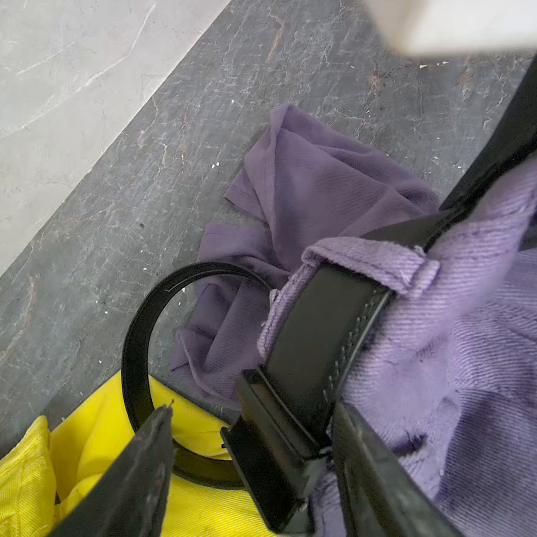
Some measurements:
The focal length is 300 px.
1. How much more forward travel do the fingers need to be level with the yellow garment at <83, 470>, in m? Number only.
0.117
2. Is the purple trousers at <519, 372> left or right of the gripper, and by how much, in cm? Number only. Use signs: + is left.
-9.4
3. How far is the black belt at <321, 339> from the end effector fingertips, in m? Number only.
0.034
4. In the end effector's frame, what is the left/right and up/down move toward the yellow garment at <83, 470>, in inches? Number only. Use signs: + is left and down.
[+6.7, +9.1]
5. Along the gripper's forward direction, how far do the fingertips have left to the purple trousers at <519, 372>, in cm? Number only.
1.5
